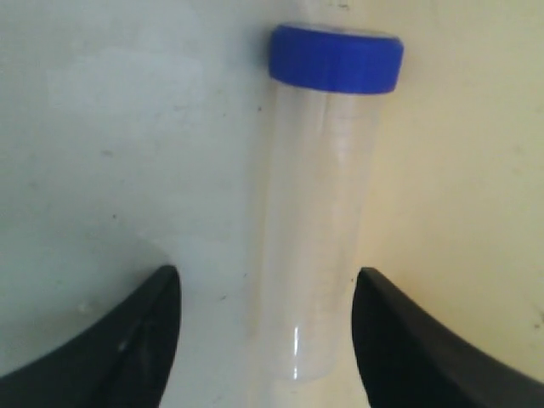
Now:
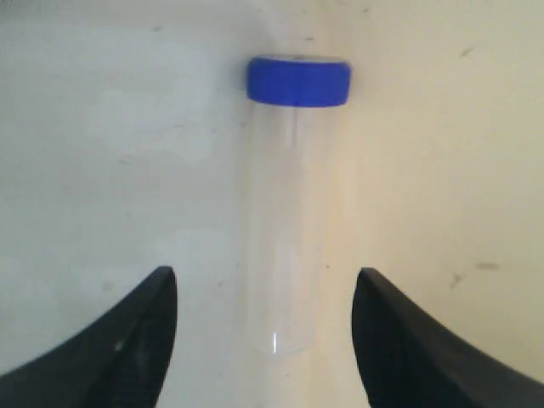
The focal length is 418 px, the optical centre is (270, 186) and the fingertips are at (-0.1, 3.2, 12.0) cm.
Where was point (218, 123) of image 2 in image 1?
[229, 106]
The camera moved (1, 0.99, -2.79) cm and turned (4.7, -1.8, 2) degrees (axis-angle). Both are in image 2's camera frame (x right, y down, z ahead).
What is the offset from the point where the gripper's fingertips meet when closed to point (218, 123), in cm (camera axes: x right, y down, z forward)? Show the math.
Same point in image 1: (229, 106)
Lens distortion: small
Corrected for the turn = (229, 106) rotated by (-4.7, 1.8, -2) degrees = (241, 142)
Parallax in x = 241 - 218 = 23 px
Pixels from centre = 241 - 270 = -29 px
Depth = (focal length * move right - pixels from centre * move ahead) / parallax = (418 * 1 - (-29) * (-2.79)) / 23 = (418 - 80.91) / 23 = 337.09 / 23 = 14.7 cm
Right of the camera = (x - centre x) * depth / focal length = (218 - 270) * 14.7 / 418 = -1.8 cm
Down from the camera = (y - centre y) * depth / focal length = (123 - 186) * 14.7 / 418 = -2.2 cm
Offset = (right, down, depth) - fingertips = (-1.8, -2.2, 14.7) - (-0.1, 3.2, 12.0) = (-1.7, -5.4, 2.7) cm
If I closed now, would that point be between the fingertips? no
